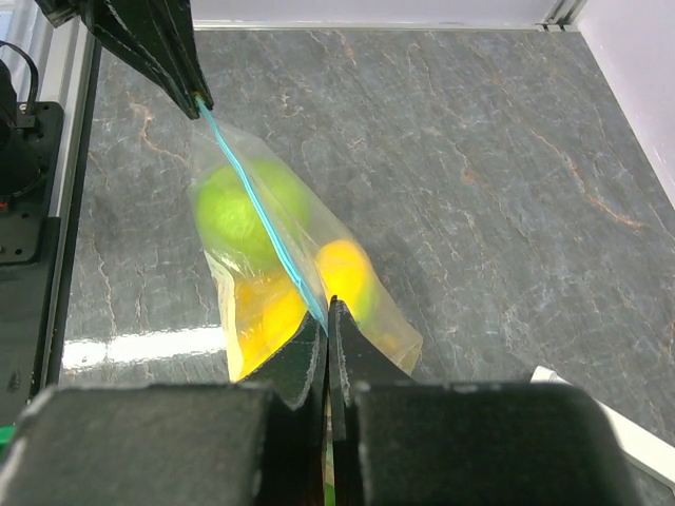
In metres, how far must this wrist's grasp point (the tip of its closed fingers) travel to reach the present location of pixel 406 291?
0.29

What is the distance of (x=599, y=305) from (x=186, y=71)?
0.46m

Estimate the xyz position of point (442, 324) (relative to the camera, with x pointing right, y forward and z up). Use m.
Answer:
(0.109, 0.421, -0.072)

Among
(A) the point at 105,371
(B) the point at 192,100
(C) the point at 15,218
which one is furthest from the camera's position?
(C) the point at 15,218

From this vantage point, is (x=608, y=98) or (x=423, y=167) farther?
(x=608, y=98)

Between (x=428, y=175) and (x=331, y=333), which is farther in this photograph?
(x=428, y=175)

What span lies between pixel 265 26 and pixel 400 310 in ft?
1.44

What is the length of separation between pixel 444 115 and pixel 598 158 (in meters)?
0.21

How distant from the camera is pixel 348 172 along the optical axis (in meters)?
0.48

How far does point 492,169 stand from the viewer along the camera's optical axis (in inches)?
20.14

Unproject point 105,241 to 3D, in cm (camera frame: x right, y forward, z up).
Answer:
(-23.4, 41.8, 1.2)

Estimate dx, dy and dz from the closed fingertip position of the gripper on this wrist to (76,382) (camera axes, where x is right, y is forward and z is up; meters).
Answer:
(-0.228, 0.213, -0.093)

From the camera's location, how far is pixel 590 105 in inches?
22.78

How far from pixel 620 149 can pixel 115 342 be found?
65.2cm

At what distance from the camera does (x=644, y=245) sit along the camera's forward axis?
491 millimetres

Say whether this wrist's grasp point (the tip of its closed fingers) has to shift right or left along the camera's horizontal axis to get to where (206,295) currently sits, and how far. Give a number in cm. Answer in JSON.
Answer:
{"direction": "left", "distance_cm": 12.6}

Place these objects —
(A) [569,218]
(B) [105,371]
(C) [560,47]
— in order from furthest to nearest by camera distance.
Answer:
(C) [560,47], (A) [569,218], (B) [105,371]

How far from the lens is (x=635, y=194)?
0.52m

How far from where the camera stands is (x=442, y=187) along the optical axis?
1.613 ft

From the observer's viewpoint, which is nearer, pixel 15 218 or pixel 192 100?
pixel 192 100

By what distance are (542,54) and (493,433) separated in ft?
2.38

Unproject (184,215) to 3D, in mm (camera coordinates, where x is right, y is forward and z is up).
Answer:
(-162, 439, 41)

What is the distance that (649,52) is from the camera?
55.7cm

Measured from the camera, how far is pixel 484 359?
0.41 m

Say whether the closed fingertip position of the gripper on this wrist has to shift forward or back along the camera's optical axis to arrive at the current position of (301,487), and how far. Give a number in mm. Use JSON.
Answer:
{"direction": "back", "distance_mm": 91}

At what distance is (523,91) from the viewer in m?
0.58

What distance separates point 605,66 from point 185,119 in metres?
0.61
